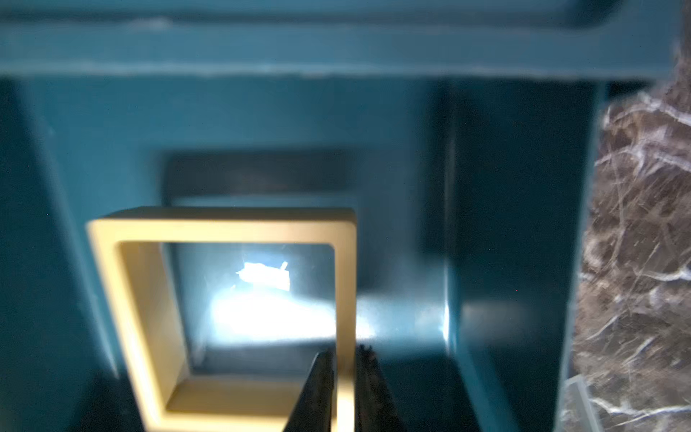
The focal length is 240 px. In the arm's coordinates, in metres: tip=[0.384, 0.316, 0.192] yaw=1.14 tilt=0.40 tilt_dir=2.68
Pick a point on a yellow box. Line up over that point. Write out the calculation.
Yellow box: pixel (183, 401)
Spot straight below the gripper: (343, 360)
Error right in the image ~ -0.070 m
Error up in the image ~ -0.023 m
Image right, in the arm's axes = (cos(yaw), sin(yaw)) = (cos(1.14), sin(1.14)) = (0.418, 0.909)
Image up, in the arm's axes = (-sin(yaw), cos(yaw)) = (-0.909, 0.418)
Move = error right * image right + error up * image up = -0.070 * (0.418, 0.909) + (-0.023) * (-0.909, 0.418) = (-0.008, -0.073) m
Goal = tip + move = (0.384, 0.316) + (-0.008, -0.073) = (0.376, 0.243) m
Length of the move = sqrt((-0.008)**2 + (-0.073)**2) = 0.073 m
Lined up already (within 0.02 m)? 0.073 >= 0.02, so no
